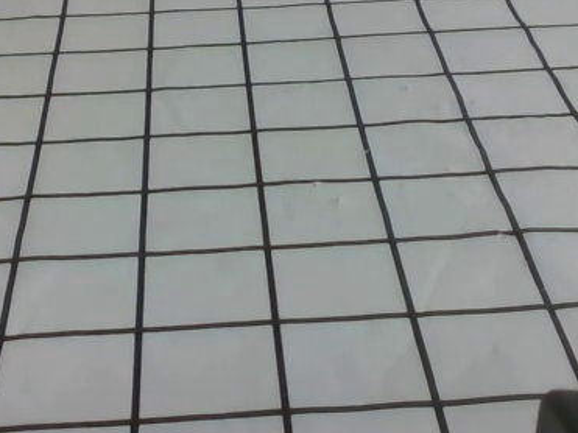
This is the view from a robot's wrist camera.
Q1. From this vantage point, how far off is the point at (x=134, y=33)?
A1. Around 52.3 cm.

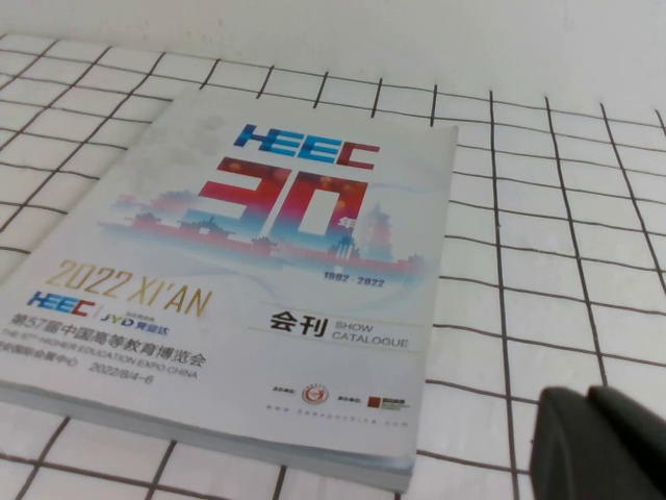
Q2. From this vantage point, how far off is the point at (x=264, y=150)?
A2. Around 44.4 cm.

